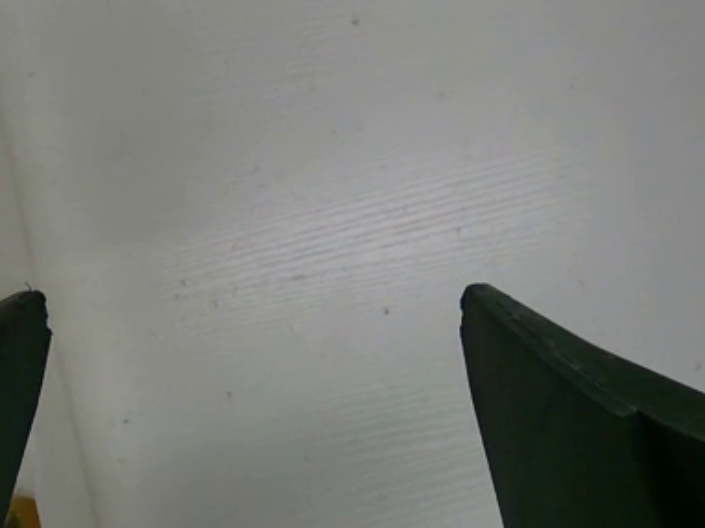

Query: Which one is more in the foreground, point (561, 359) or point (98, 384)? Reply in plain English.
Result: Comparing point (561, 359) with point (98, 384), the nearer to the camera is point (561, 359).
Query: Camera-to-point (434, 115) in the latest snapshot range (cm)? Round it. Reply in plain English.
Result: The z-distance from the camera to point (434, 115) in the latest snapshot is 38 cm.
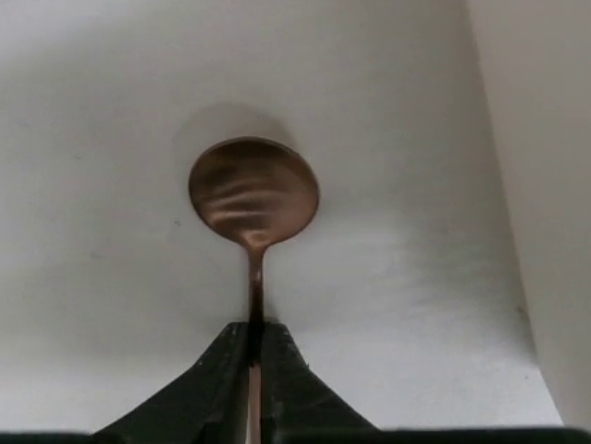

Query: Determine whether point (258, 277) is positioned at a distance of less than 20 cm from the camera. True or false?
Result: True
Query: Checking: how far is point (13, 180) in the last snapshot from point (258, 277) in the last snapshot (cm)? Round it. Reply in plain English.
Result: Straight-line distance, point (13, 180) in the last snapshot to point (258, 277) in the last snapshot: 6 cm.
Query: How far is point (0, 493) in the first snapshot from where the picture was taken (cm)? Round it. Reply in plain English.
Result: The distance from the camera to point (0, 493) in the first snapshot is 12 cm.
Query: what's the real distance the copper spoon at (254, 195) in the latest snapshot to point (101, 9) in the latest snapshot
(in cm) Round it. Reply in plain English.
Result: The segment joining the copper spoon at (254, 195) in the latest snapshot and point (101, 9) in the latest snapshot has a length of 5 cm.
